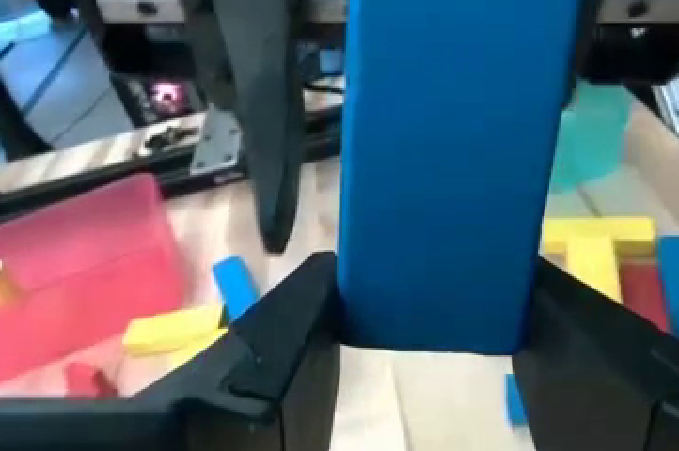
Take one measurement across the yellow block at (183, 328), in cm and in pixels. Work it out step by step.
Physical span ≈ 7.4 cm
Endpoints: (122, 341), (218, 321)
Span in pixels = √((218 - 122)² + (341 - 321)²) = 98 px
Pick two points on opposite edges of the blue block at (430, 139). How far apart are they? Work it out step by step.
Physical span ≈ 2.8 cm
Endpoints: (345, 134), (552, 147)
Span in pixels = √((552 - 345)² + (147 - 134)²) = 207 px
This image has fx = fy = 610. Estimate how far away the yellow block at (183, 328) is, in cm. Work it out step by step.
Depth = focal length · physical span / span in pixels = 610 · 7.4 / 98 = 46.1 cm
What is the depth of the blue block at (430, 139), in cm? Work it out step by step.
Depth = focal length · physical span / span in pixels = 610 · 2.8 / 207 = 8.3 cm
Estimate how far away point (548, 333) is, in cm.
8.4
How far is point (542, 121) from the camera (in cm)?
8.2
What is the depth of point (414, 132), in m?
0.082
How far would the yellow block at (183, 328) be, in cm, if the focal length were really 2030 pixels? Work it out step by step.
Depth = focal length · physical span / span in pixels = 2030 · 7.4 / 98 = 153.3 cm
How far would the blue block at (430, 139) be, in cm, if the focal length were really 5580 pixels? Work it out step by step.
Depth = focal length · physical span / span in pixels = 5580 · 2.8 / 207 = 75.5 cm
